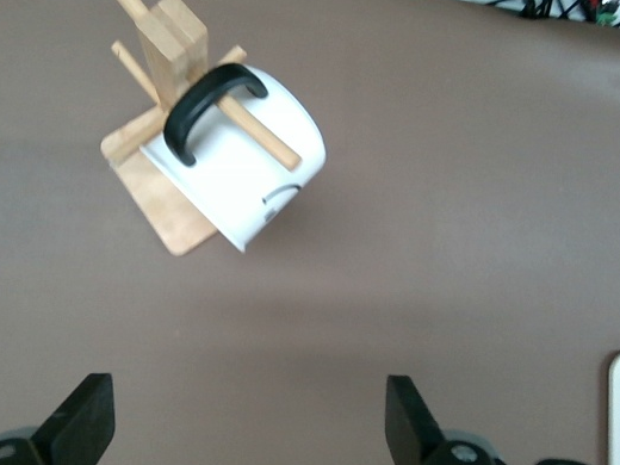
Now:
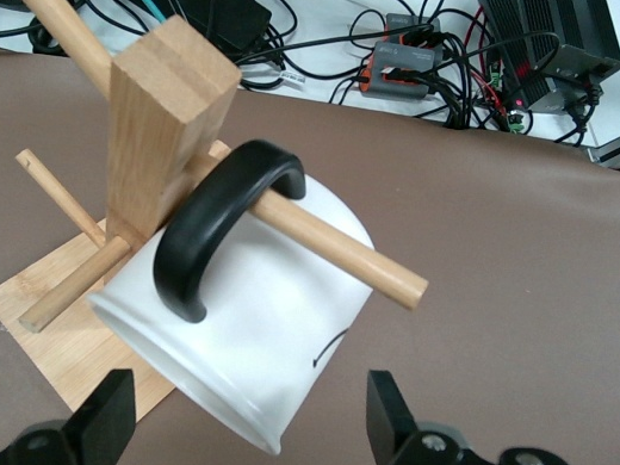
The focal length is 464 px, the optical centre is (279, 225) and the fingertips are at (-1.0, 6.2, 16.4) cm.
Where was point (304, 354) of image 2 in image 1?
[257, 195]
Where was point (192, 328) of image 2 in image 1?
[187, 172]
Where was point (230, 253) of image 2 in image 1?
[214, 129]
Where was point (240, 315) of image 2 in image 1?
[217, 165]
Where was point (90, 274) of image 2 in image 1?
[147, 133]
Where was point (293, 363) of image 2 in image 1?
[250, 198]
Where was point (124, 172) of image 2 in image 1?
[157, 76]
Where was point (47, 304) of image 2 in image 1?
[123, 151]
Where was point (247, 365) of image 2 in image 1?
[216, 197]
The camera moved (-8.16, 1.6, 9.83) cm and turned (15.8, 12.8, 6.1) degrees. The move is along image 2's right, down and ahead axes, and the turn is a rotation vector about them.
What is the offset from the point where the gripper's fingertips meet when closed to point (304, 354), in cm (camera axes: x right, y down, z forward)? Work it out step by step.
In image 1: (257, 195)
Lens distortion: small
With the camera's turn undone = (257, 195) rotated by (-15.8, -12.8, -6.1) degrees = (152, 335)
Shift in x = 152 − 304 = -152 px
Pixels from centre = 152 − 279 = -127 px
Depth = (focal length × move right − pixels from centre × move ahead) ÷ shift = (464 × (-8.16) − (-127) × 9.83) ÷ (-152) = (-3786.24 − (-1248.41)) ÷ (-152) = -2537.83 ÷ (-152) = 16.7 cm
Right of the camera = (x − centre x) × depth ÷ focal length = (304 − 279) × 16.7 ÷ 464 = 0.9 cm
Down from the camera = (y − centre y) × depth ÷ focal length = (354 − 225) × 16.7 ÷ 464 = 4.6 cm
Offset = (right, down, depth) − fingertips = (0.9, 4.6, 16.7) − (-1.0, 6.2, 16.4) = (1.9, -1.6, 0.3) cm
Is that point where the fingertips would close? maybe
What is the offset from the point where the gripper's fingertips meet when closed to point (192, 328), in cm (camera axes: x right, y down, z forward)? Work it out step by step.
In image 1: (187, 172)
Lens distortion: small
With the camera's turn undone = (187, 172) rotated by (-15.8, -12.8, -6.1) degrees = (72, 319)
Shift in x = 72 − 192 = -120 px
Pixels from centre = 72 − 279 = -207 px
Depth = (focal length × move right − pixels from centre × move ahead) ÷ shift = (464 × (-8.16) − (-207) × 9.83) ÷ (-120) = (-3786.24 − (-2034.81)) ÷ (-120) = -1751.43 ÷ (-120) = 14.6 cm
Right of the camera = (x − centre x) × depth ÷ focal length = (192 − 279) × 14.6 ÷ 464 = -2.7 cm
Down from the camera = (y − centre y) × depth ÷ focal length = (328 − 225) × 14.6 ÷ 464 = 3.2 cm
Offset = (right, down, depth) − fingertips = (-2.7, 3.2, 14.6) − (-1.0, 6.2, 16.4) = (-1.7, -3.0, -1.8) cm
Is that point where the fingertips would close? no
